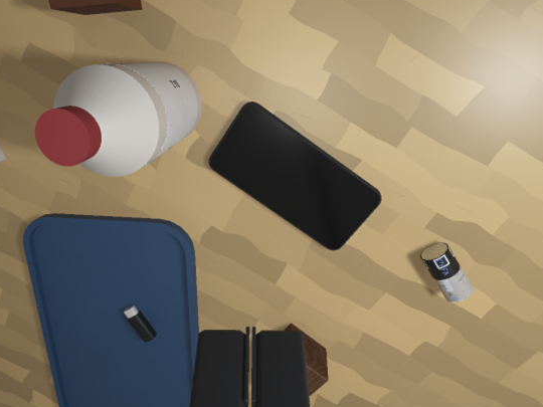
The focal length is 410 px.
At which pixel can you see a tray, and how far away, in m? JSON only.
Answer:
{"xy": [98, 331], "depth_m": 0.451}

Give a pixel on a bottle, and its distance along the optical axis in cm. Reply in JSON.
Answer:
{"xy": [119, 116], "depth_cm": 23.3}

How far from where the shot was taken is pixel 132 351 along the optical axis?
45.7 cm

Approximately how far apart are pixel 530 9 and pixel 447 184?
0.463ft

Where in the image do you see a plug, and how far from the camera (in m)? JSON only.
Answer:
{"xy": [140, 324], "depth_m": 0.428}

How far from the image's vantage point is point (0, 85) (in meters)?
0.369

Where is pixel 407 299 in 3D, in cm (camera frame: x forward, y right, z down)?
(41.0, 13.4, 9.6)

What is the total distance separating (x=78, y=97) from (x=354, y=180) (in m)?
0.230

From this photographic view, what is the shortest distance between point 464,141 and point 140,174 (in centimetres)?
28.9

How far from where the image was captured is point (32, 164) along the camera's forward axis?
1.288 ft

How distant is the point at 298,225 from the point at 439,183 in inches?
5.09

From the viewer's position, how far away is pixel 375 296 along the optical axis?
411 mm

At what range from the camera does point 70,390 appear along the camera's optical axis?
48.5 centimetres

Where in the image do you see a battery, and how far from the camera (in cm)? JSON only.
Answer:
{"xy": [446, 272], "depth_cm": 36.8}

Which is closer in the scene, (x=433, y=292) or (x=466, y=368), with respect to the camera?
(x=433, y=292)

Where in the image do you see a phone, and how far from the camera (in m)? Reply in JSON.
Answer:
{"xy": [294, 177], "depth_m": 0.368}

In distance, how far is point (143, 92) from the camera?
0.808 feet

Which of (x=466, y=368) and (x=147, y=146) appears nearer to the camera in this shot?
(x=147, y=146)

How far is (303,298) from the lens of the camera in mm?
419

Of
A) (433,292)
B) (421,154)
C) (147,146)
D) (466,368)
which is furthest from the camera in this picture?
(466,368)

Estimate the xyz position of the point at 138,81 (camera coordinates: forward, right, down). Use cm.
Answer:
(24.7, -8.0, -7.3)

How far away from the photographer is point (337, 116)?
356 mm
